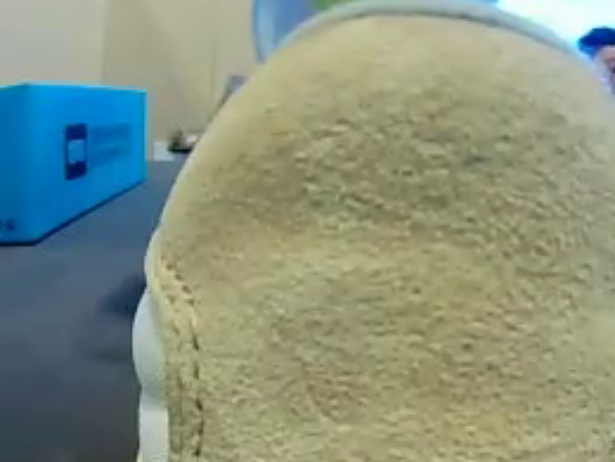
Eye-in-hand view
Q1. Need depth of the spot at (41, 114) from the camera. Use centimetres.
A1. 39.7 cm

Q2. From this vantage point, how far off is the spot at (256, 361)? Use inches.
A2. 2.3 in

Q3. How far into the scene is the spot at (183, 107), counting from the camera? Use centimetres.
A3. 253.2 cm

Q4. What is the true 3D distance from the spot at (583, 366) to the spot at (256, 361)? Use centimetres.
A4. 4.1 cm

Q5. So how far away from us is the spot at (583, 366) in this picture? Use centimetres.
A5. 5.5 cm

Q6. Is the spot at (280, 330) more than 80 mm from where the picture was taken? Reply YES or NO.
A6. NO

